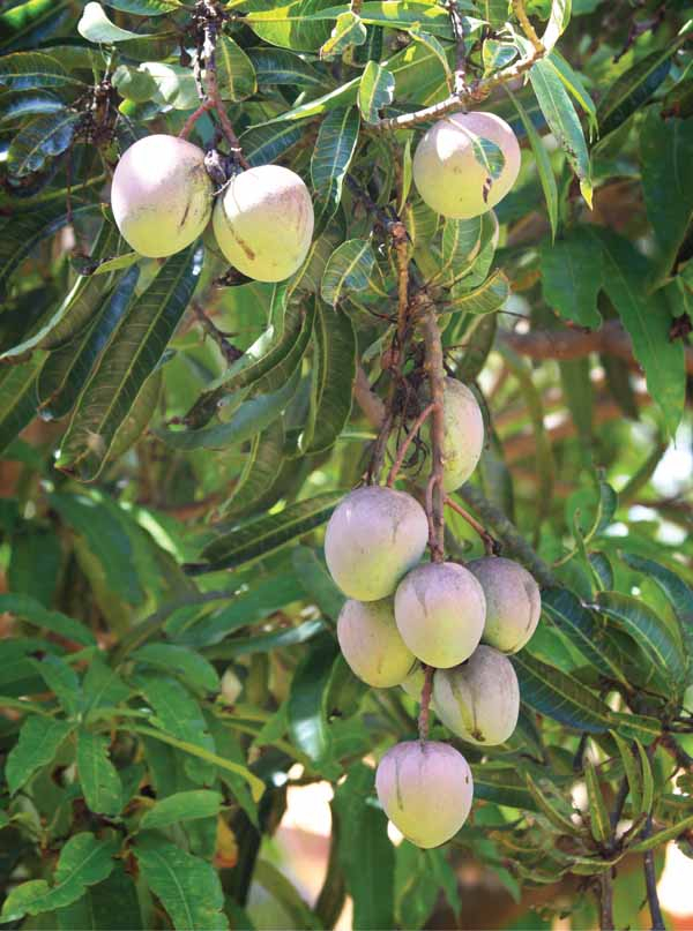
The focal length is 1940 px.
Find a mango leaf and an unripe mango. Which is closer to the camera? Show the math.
Mango leaf: pixel (128, 366), depth ≈ 165.5 cm
Unripe mango: pixel (161, 195), depth ≈ 133.1 cm
Depths: 133.1 < 165.5
Closer to the camera: unripe mango
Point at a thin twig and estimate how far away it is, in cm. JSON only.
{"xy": [437, 434], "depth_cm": 142.0}
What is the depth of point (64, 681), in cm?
188.5
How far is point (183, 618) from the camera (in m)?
2.18
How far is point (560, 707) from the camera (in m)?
1.77
